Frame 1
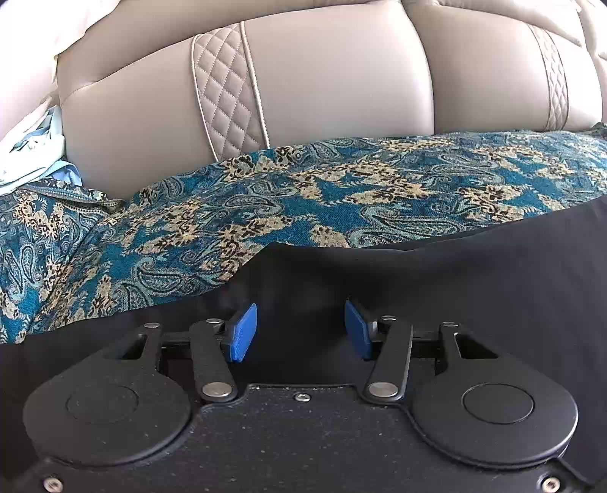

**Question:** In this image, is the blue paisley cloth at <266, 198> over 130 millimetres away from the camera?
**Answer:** Yes.

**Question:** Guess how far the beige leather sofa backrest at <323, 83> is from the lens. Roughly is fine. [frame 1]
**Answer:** Approximately 359 millimetres.

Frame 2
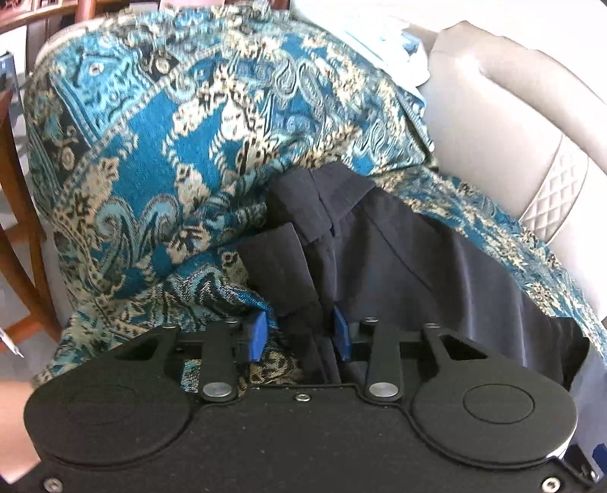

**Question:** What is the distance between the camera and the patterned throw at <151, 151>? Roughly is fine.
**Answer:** Approximately 158 millimetres.

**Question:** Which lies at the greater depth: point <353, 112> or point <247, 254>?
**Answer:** Point <353, 112>.

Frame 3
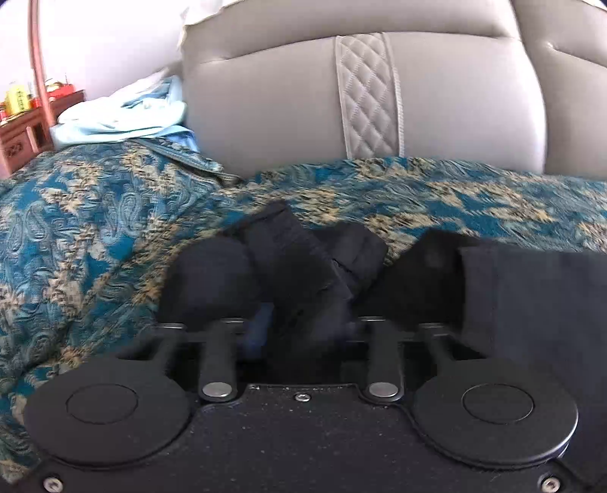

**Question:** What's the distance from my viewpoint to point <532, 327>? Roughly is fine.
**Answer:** Approximately 106 millimetres.

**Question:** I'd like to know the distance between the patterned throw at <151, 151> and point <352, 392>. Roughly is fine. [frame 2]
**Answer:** Approximately 172 millimetres.

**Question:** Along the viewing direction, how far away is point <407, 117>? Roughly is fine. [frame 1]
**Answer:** Approximately 395 millimetres.

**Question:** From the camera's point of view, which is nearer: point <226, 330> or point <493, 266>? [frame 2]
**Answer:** Point <226, 330>.

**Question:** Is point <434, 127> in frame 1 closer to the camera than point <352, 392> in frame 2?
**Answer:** No.

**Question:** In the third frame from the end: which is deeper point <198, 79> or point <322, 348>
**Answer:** Point <198, 79>.

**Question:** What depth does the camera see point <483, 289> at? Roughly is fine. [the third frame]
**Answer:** Approximately 124 millimetres.

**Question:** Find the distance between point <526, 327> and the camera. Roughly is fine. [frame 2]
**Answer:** Approximately 185 millimetres.

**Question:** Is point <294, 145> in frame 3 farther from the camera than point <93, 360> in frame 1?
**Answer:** Yes.

